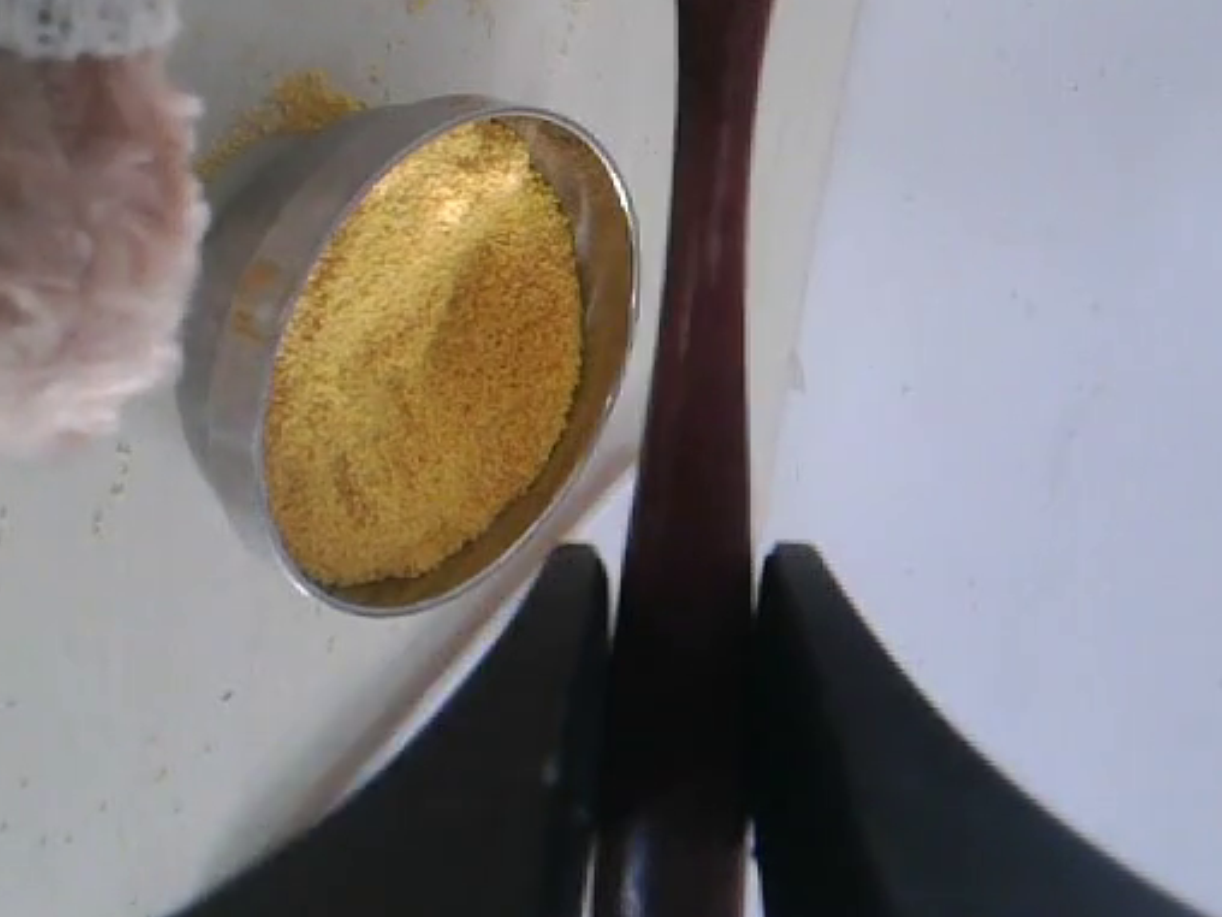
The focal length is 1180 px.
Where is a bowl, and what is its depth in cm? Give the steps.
Pixel: (299, 186)
Endpoints: (353, 610), (456, 98)
Apparent span = √((456 − 353)² + (610 − 98)²) = 522 px
Physical span ≈ 13.3 cm
Distance = focal length × physical span / apparent span = 1180 × 13.3 / 522 = 30.1 cm
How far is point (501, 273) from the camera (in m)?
0.359
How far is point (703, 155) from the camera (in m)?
0.109
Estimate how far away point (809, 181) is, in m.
0.602
